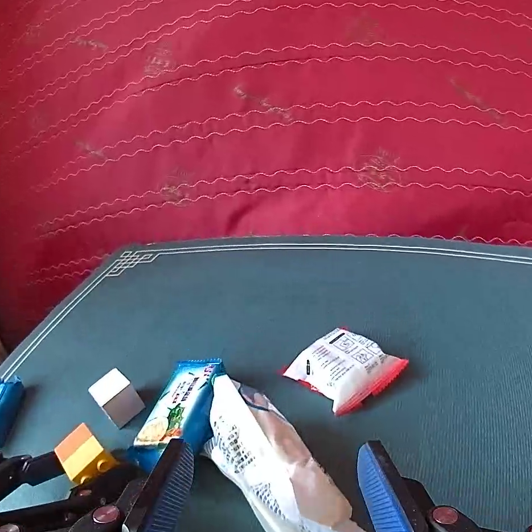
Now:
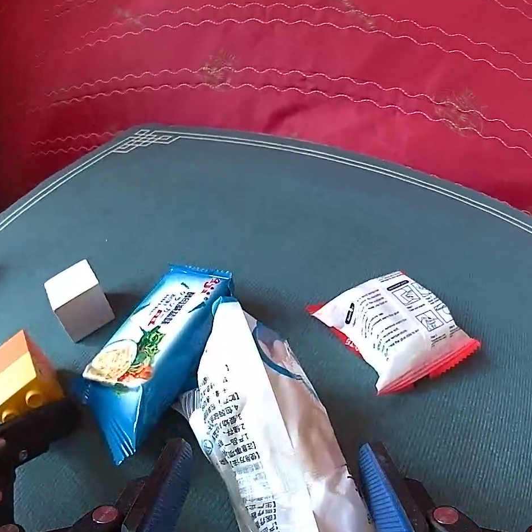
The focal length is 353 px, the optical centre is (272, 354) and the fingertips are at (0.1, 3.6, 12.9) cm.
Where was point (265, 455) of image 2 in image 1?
[258, 457]
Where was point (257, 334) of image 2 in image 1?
[242, 390]
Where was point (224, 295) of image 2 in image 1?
[218, 373]
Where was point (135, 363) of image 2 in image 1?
[169, 428]
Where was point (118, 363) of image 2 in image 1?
[157, 431]
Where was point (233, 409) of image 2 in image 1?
[234, 434]
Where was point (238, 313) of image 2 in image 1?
[228, 381]
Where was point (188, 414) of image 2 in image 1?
[210, 453]
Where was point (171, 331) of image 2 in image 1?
[188, 404]
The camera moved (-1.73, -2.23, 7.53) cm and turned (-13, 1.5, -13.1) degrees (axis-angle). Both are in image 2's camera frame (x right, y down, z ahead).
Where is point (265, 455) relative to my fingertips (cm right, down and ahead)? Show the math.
In image 1: (258, 457)
Lens distortion: small
With the camera's turn undone = (258, 457) rotated by (13, -1.5, 13.1) degrees = (236, 368)
Disparity in y = 368 − 455 = -87 px
Pixels from centre = 368 − 354 = 14 px
Depth = (focal length × move down − pixels from centre × move ahead) ÷ disparity = (353 × (-2.23) − 14 × 7.53) ÷ (-87) = (-787.19 − 105.42) ÷ (-87) = -892.61 ÷ (-87) = 10.3 cm
Right of the camera = (x − centre x) × depth ÷ focal length = (265 − 272) × 10.3 ÷ 353 = -0.2 cm
Down from the camera = (y − centre y) × depth ÷ focal length = (455 − 354) × 10.3 ÷ 353 = 2.9 cm
From the fingertips = (right, down, depth) − fingertips = (-0.2, 2.9, 10.3) − (0.1, 3.6, 12.9) = (-0.3, -0.7, -2.6) cm
Between the fingers? maybe
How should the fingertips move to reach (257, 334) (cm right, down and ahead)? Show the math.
In image 1: (242, 390)
Lens distortion: small
With the camera's turn undone = (242, 390) rotated by (13, -1.5, 13.1) degrees = (234, 301)
Disparity in y = 301 − 334 = -33 px
Pixels from centre = 301 − 354 = -53 px
Depth = (focal length × move down − pixels from centre × move ahead) ÷ disparity = (353 × (-2.23) − (-53) × 7.53) ÷ (-33) = (-787.19 − (-399.09)) ÷ (-33) = -388.1 ÷ (-33) = 11.8 cm
Right of the camera = (x − centre x) × depth ÷ focal length = (257 − 272) × 11.8 ÷ 353 = -0.5 cm
Down from the camera = (y − centre y) × depth ÷ focal length = (334 − 354) × 11.8 ÷ 353 = -0.7 cm
From the fingertips = (right, down, depth) − fingertips = (-0.5, -0.7, 11.8) − (0.1, 3.6, 12.9) = (-0.6, -4.3, -1.1) cm
Between the fingers? no
